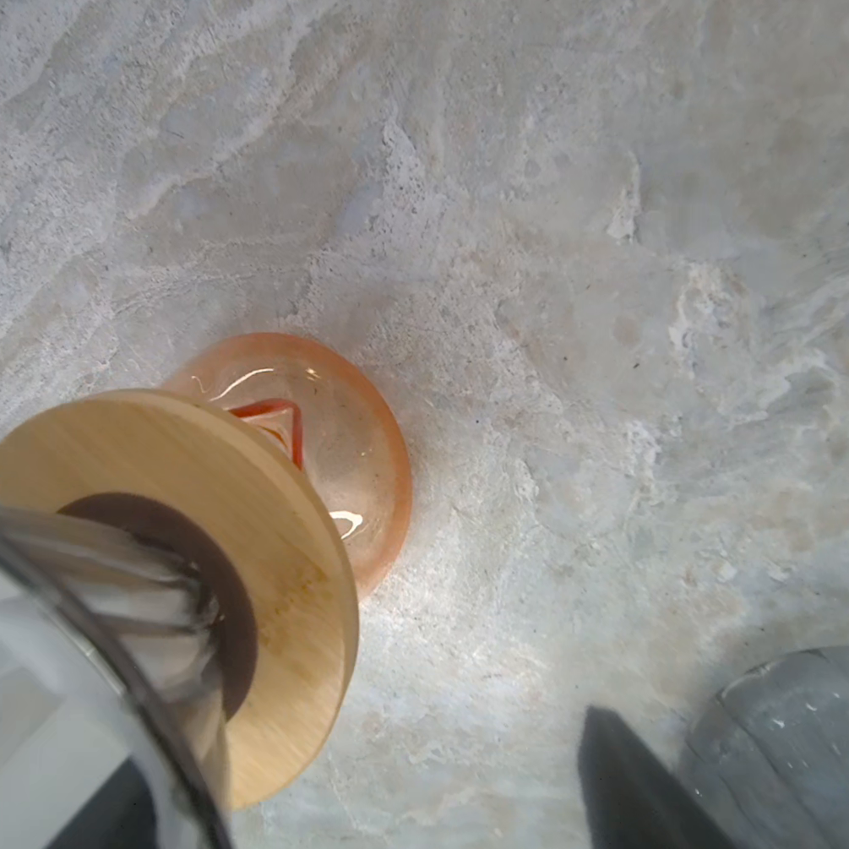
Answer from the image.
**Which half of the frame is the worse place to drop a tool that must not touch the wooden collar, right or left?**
left

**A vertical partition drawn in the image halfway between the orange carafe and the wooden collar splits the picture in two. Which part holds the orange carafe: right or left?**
right

